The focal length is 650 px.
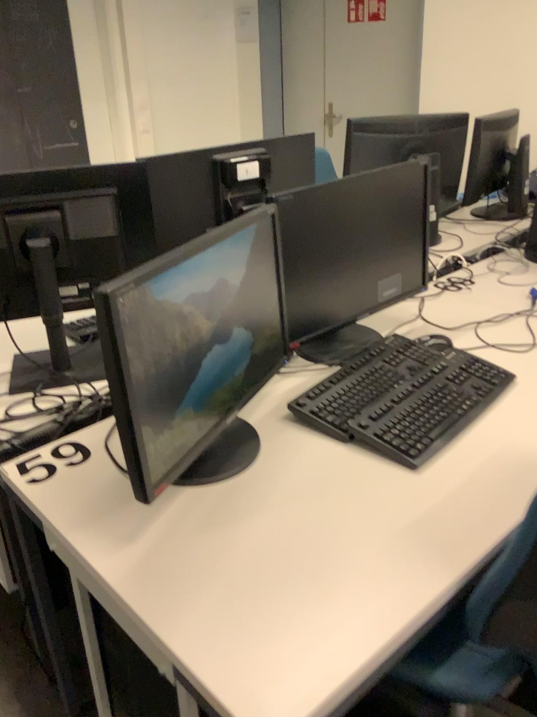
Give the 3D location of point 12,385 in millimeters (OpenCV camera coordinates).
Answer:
(-618, 64, 1574)

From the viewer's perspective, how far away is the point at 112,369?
926 millimetres

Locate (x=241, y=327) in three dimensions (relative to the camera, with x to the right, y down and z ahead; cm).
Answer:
(-5, -6, 129)

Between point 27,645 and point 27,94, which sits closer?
point 27,645

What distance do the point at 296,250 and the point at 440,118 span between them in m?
1.46

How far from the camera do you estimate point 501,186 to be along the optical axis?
109 inches

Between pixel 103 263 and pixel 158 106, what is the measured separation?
315cm

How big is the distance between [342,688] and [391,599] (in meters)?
0.16

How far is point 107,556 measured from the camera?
3.44 feet

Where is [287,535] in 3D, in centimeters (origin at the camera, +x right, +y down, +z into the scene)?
(3, 29, 108)

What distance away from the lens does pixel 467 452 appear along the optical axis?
1270mm

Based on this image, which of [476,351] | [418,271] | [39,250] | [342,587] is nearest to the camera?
[342,587]

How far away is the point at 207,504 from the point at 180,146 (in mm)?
3960

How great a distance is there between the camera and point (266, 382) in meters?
1.46

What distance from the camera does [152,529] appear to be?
43.4 inches

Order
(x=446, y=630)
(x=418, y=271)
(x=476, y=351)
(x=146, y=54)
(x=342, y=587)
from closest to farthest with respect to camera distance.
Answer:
(x=342, y=587), (x=446, y=630), (x=476, y=351), (x=418, y=271), (x=146, y=54)

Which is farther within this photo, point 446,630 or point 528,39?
point 528,39

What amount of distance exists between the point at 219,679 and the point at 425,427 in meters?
0.65

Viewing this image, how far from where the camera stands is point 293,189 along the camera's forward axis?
1.56 metres

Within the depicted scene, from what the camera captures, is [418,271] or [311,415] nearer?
[311,415]

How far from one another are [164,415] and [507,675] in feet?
2.47

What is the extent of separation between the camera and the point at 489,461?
1.24 meters

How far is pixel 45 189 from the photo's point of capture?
151 centimetres
